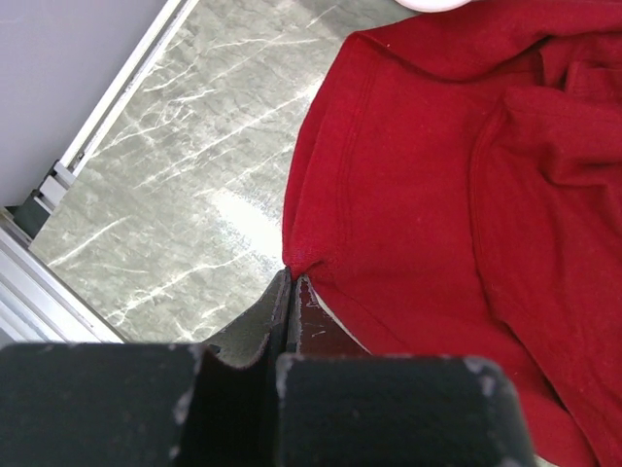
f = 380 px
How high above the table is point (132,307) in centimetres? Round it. 0 cm
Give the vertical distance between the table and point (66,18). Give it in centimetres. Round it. 5 cm
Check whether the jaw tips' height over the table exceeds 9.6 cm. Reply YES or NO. YES
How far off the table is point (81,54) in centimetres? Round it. 2 cm
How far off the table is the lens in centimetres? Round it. 34 cm
